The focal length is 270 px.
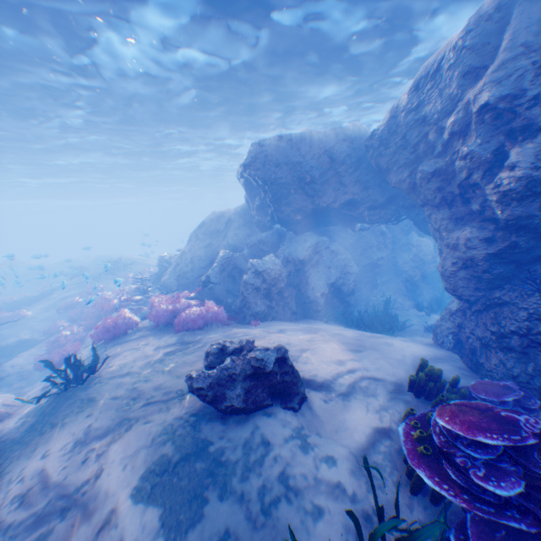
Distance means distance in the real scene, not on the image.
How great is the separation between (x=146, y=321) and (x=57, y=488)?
704cm

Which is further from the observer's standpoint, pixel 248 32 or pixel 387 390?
pixel 248 32

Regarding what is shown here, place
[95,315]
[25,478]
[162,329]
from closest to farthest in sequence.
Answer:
[25,478] < [162,329] < [95,315]

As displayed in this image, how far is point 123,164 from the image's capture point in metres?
28.8

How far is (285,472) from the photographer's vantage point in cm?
395

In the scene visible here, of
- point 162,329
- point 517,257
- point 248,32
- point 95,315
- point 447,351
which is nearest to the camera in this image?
point 517,257

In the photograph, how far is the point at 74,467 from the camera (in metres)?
4.30

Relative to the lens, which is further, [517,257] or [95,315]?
[95,315]

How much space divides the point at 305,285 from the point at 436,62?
8.21m

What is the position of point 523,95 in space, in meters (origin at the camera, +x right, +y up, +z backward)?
(4.99, 3.44, -5.34)

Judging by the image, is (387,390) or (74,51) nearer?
(387,390)

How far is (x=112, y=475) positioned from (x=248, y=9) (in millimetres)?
13419

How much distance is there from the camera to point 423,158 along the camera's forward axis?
8.11 m

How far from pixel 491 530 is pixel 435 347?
19.1 ft

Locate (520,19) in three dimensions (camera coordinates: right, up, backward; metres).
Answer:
(5.07, 5.09, -5.49)

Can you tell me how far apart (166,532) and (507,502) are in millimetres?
4061

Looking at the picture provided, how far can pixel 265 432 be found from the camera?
4.40 metres

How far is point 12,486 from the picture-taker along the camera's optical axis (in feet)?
14.4

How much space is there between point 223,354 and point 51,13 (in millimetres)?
12596

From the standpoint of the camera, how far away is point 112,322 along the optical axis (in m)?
9.98

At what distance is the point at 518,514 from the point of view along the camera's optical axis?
2.95 m

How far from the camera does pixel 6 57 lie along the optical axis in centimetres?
1102

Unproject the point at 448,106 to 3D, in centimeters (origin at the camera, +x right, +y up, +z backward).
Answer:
(465, 428, -707)
